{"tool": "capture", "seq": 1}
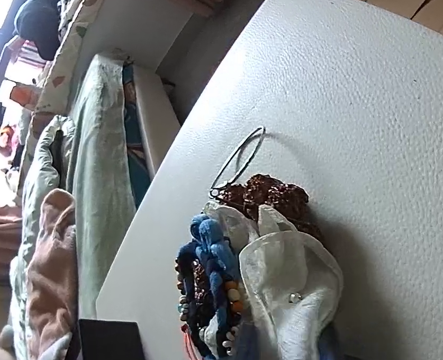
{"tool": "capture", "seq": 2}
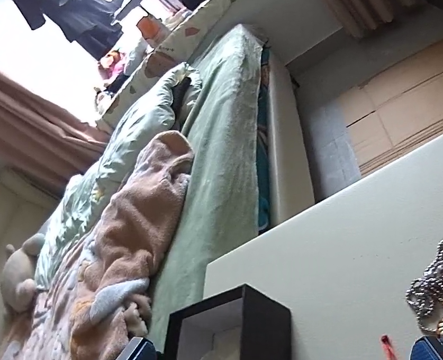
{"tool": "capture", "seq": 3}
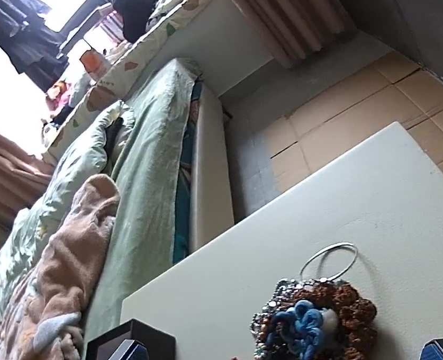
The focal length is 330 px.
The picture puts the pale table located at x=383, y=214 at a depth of 238 mm.
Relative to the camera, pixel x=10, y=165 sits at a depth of 1826 mm.
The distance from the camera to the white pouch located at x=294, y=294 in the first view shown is 111 mm.
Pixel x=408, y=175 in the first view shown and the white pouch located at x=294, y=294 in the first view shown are 62 mm apart.
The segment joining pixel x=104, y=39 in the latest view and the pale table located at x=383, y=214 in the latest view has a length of 2546 mm.
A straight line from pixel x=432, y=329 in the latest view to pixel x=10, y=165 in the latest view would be 2272 mm long.
